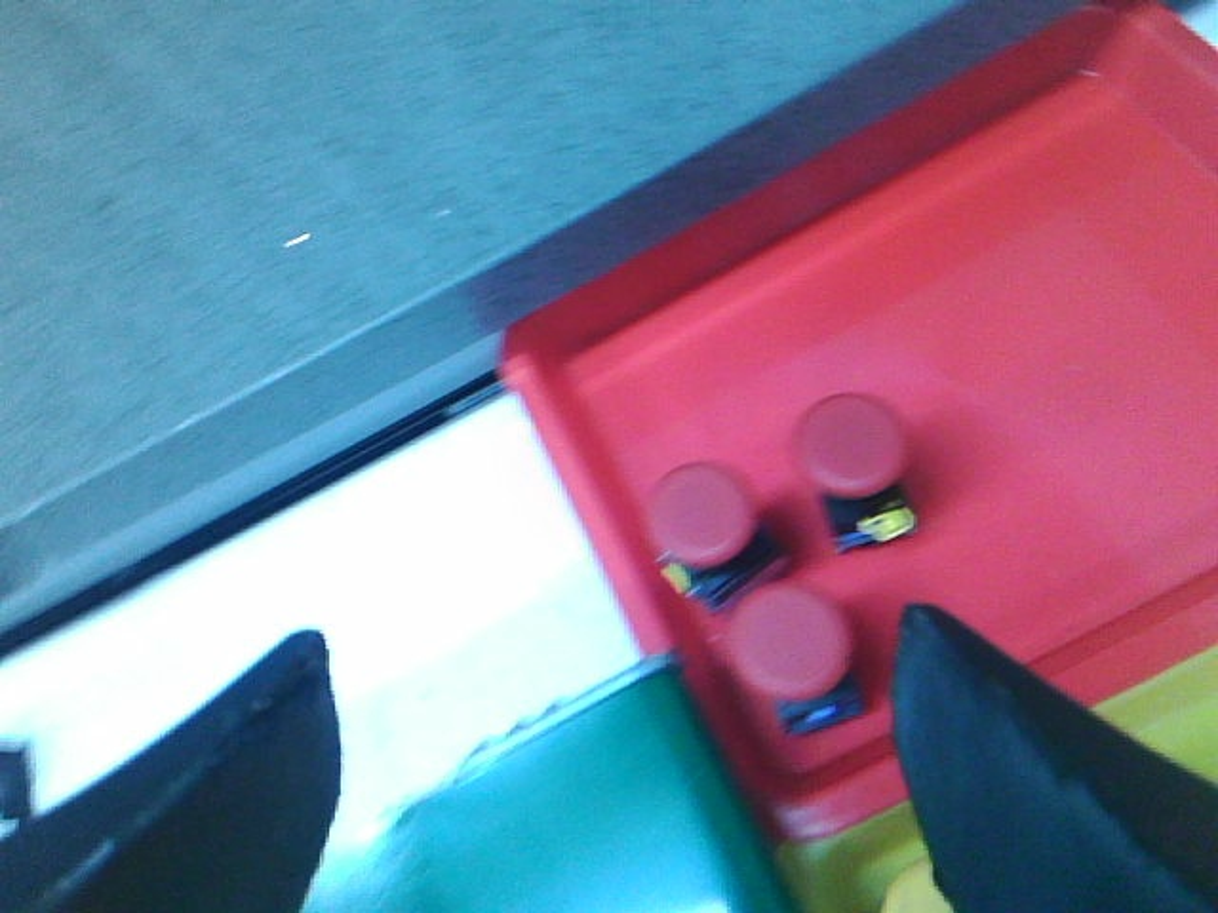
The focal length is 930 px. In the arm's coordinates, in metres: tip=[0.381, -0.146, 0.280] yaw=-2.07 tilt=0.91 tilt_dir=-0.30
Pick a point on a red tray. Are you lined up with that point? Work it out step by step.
Red tray: pixel (1017, 290)
Going straight down, the gripper lands at: (804, 868)
Gap right in the picture ≈ 0.115 m
Gap up in the picture ≈ 0.218 m
Picture right, in the arm's axes = (cos(yaw), sin(yaw)) = (cos(-2.07), sin(-2.07)) = (-0.479, -0.878)
Picture up, in the arm's axes = (-sin(yaw), cos(yaw)) = (0.878, -0.479)
Move = gap right × picture right + gap up × picture up = 0.115 × (-0.479, -0.878) + 0.218 × (0.878, -0.479) = (0.136, -0.205) m
New position = tip + move = (0.381, -0.146) + (0.136, -0.205) = (0.517, -0.351) m
Length of the move = √(0.136² + (-0.205)²) = 0.246 m
Lined up (within 0.02 m)? 0.246 ≥ 0.02, so no
